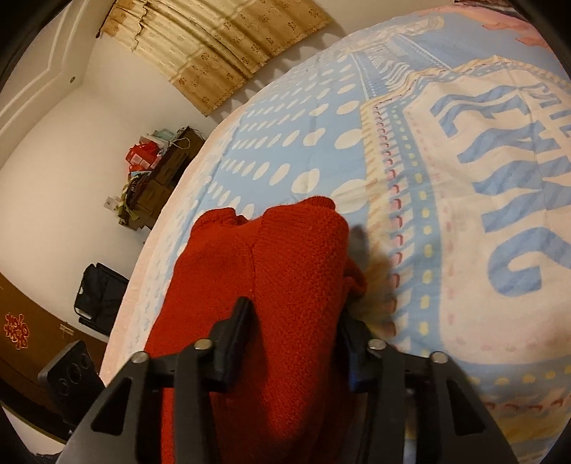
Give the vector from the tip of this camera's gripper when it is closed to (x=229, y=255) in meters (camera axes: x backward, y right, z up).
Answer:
(-0.011, -0.038, 0.031)

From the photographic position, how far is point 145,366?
0.203 feet

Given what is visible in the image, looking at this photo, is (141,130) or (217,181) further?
(141,130)

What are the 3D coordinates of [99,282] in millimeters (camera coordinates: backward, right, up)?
(-1426, -1666, -313)

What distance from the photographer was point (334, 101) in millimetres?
246

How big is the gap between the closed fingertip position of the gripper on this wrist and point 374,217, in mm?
77

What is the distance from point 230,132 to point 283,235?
59.8cm

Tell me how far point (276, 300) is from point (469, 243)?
0.097 m

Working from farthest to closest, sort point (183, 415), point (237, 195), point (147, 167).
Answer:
point (147, 167) → point (237, 195) → point (183, 415)

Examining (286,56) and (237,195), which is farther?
(286,56)

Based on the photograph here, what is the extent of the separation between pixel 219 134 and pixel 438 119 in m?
0.868

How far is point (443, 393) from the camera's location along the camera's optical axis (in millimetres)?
47

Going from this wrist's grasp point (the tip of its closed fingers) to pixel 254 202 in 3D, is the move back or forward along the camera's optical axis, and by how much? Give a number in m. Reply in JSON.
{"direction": "forward", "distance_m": 0.110}

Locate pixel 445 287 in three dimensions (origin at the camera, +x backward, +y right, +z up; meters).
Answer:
(-0.082, 0.072, -0.018)

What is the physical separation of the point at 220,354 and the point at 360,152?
0.581 ft

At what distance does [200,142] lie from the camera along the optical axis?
6.790ft

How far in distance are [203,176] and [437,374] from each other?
0.589m

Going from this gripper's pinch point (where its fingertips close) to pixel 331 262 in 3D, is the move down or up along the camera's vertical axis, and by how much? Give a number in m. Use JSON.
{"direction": "up", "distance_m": 0.030}

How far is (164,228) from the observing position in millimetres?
560

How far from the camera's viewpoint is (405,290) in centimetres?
9.7

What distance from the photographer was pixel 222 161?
463mm

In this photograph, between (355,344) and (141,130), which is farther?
(141,130)

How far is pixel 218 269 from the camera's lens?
143 mm

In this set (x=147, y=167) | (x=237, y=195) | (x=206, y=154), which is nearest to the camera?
(x=237, y=195)

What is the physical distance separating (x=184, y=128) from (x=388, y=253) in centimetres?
254.4

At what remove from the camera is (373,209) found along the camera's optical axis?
13.4cm

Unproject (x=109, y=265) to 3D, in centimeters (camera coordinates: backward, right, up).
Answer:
(-167.9, -177.0, -17.3)
